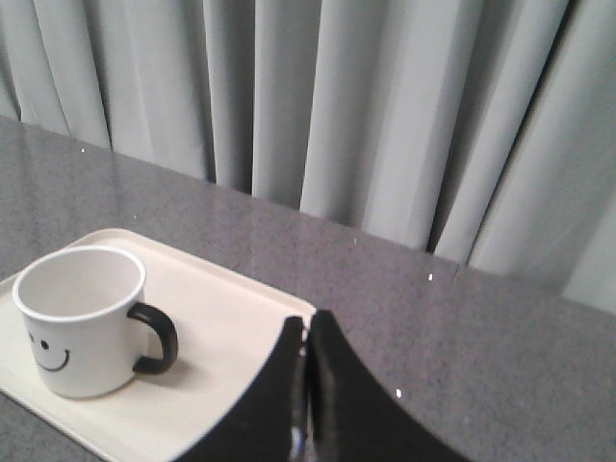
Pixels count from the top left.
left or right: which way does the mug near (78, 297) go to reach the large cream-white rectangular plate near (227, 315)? right
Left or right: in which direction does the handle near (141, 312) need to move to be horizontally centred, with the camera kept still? right
